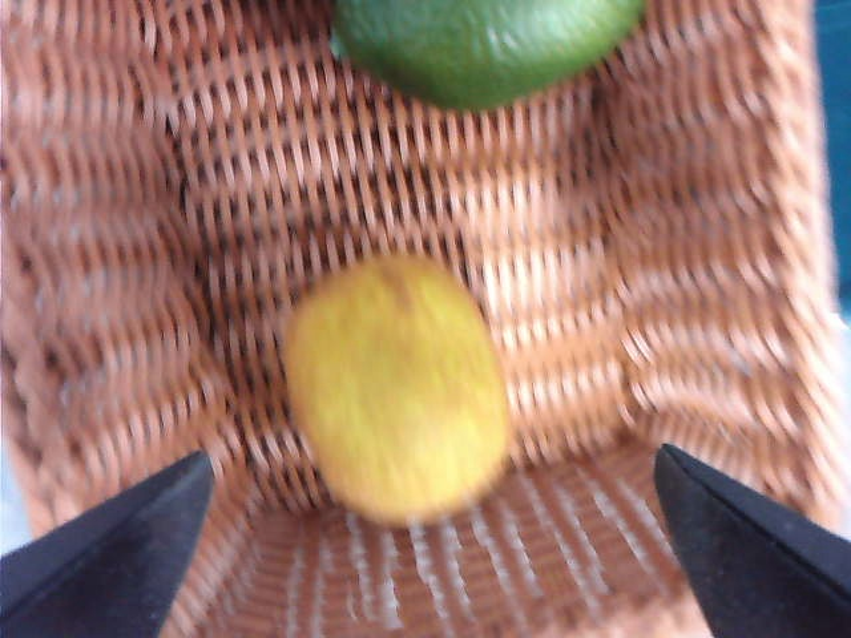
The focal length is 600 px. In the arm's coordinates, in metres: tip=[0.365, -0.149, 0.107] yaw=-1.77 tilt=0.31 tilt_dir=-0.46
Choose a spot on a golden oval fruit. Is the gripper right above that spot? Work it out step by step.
Golden oval fruit: at (396, 388)
Where the gripper would land: (431, 435)
Gap right in the image ≈ -0.008 m
Gap up in the image ≈ 0.012 m
Image right, in the arm's axes = (cos(yaw), sin(yaw)) = (cos(-1.77), sin(-1.77)) = (-0.198, -0.980)
Image up, in the arm's axes = (-sin(yaw), cos(yaw)) = (0.980, -0.198)
Move = gap right * image right + gap up * image up = -0.008 * (-0.198, -0.980) + 0.012 * (0.980, -0.198) = (0.013, 0.005) m
New position = tip + move = (0.365, -0.149) + (0.013, 0.005) = (0.378, -0.144) m
Length of the move = sqrt(0.013^2 + 0.005^2) = 0.014 m
Lined up (within 0.02 m)? 0.014 < 0.02, so yes
